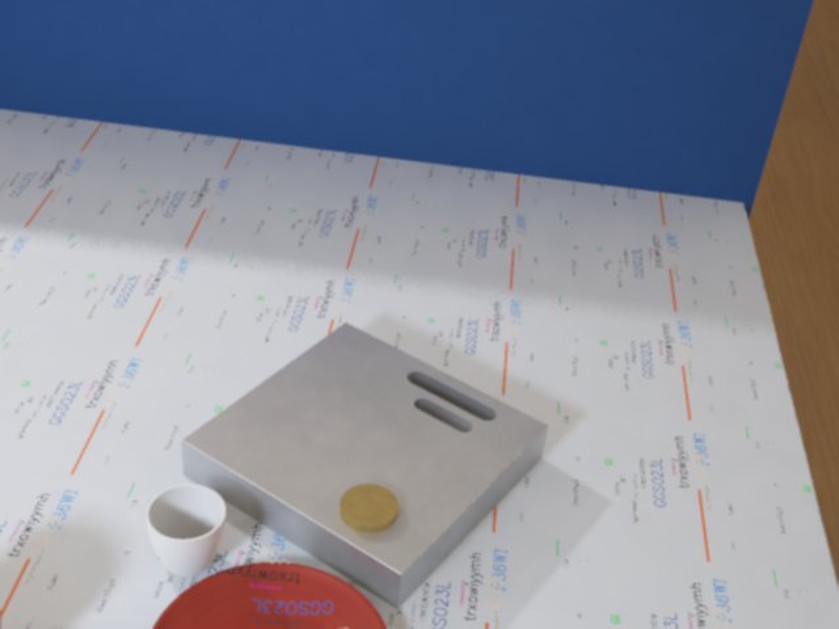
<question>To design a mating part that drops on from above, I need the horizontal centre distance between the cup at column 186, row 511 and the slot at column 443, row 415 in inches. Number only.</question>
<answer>9</answer>
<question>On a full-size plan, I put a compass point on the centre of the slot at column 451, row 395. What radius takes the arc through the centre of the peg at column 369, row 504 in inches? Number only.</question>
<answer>6</answer>
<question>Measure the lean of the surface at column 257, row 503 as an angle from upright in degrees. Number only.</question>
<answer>0</answer>
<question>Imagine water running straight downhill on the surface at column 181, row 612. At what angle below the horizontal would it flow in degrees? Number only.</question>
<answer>25</answer>
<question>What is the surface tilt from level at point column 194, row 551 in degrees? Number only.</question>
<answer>84</answer>
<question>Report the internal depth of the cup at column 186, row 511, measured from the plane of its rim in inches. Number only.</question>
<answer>2</answer>
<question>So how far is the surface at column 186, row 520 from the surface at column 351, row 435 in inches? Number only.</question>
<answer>6</answer>
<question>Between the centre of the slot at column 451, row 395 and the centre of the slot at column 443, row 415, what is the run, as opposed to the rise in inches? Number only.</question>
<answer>1</answer>
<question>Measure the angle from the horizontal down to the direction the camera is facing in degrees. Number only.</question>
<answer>36</answer>
